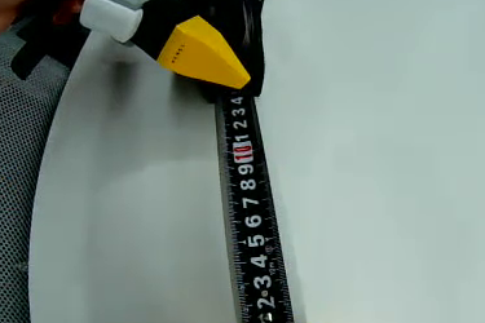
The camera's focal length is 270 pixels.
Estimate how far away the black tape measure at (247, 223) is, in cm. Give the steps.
Real size ~ 2.3 cm
Edge pixels: (227, 227), (275, 219)
Apparent size = sqrt((275 - 227)**2 + (227 - 219)**2) = 49 px
Distance from the camera = focal length * real size / apparent size = 270 * 2.3 / 49 = 12.7 cm
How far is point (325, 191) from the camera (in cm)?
14.8
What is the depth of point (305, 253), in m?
0.137
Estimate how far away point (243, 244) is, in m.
0.121
